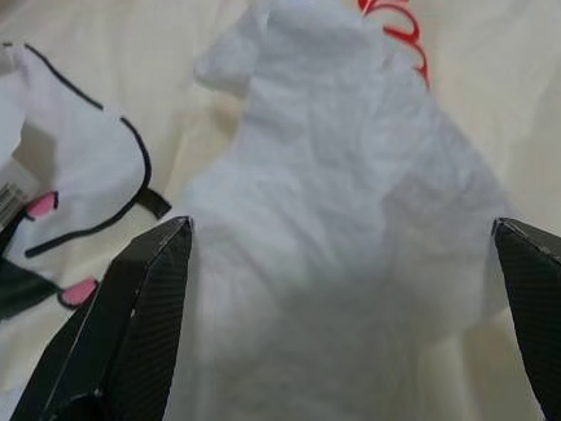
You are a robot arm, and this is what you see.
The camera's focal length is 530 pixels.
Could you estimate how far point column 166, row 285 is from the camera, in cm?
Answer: Looks like 9.2 cm.
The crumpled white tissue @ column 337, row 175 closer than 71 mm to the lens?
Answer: No.
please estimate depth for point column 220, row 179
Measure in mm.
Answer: 127 mm.
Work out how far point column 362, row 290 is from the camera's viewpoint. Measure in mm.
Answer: About 108 mm from the camera.
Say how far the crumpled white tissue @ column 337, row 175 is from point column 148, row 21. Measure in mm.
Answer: That's roughly 104 mm.
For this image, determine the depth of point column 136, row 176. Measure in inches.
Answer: The depth is 6.3 in.
